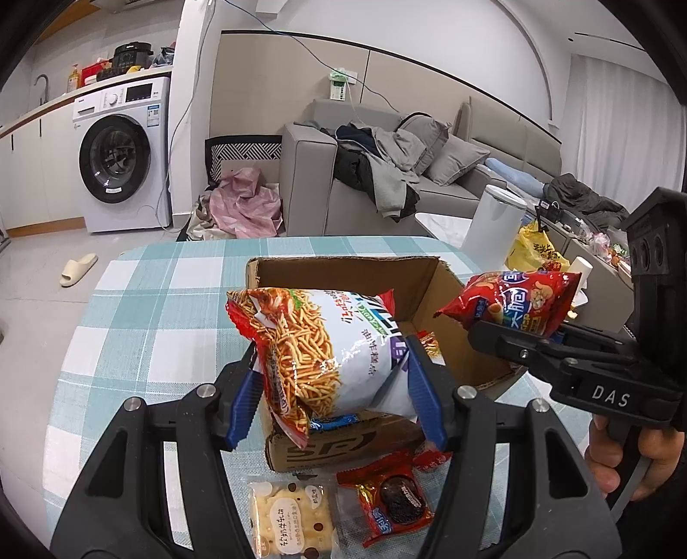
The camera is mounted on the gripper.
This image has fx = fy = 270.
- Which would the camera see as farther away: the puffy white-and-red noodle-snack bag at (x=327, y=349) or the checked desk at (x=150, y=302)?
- In terms of distance to the camera, between the puffy white-and-red noodle-snack bag at (x=327, y=349) and the checked desk at (x=150, y=302) the larger belongs to the checked desk.
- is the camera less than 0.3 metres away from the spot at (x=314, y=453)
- Yes
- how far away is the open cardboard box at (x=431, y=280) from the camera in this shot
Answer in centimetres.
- The camera is separated from the open cardboard box at (x=431, y=280) by 34.7 centimetres.
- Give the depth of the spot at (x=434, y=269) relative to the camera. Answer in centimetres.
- The spot at (x=434, y=269) is at a depth of 33.8 centimetres.
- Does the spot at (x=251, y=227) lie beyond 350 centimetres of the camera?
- No
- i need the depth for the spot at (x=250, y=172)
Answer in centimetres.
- From the lens, the spot at (x=250, y=172) is about 206.5 centimetres away.
